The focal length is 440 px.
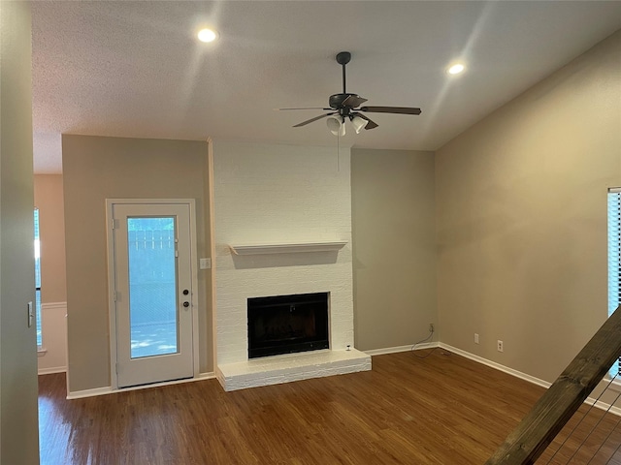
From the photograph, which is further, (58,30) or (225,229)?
(225,229)

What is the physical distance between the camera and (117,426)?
3.88 meters

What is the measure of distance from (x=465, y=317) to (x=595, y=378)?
4915mm

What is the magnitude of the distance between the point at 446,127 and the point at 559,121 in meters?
1.36

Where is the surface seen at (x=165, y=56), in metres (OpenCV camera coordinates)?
(-1.11, -1.35, 3.35)

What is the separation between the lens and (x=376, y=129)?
5.28 metres

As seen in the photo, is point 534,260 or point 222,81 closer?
point 222,81

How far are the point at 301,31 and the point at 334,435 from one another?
321 cm

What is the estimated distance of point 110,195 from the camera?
4.69 meters

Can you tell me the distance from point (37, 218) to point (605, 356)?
659 centimetres

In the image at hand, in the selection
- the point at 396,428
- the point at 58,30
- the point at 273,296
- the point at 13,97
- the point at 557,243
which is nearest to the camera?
the point at 13,97

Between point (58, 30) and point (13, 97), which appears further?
point (58, 30)

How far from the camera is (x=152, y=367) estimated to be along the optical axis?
192 inches

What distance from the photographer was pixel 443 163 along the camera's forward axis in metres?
6.07

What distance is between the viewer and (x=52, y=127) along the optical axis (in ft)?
14.3

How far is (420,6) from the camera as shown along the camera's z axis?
3.08 m

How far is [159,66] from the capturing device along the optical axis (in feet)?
11.4

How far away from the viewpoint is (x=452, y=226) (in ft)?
19.4

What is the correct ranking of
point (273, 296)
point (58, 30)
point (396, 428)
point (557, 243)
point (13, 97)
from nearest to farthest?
1. point (13, 97)
2. point (58, 30)
3. point (396, 428)
4. point (557, 243)
5. point (273, 296)

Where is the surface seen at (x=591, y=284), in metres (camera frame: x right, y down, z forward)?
(2.62, 0.48, 4.07)

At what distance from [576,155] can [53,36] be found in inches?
178

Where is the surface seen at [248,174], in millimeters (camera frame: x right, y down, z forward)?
(-731, -684, 5168)

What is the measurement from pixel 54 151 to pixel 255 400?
145 inches
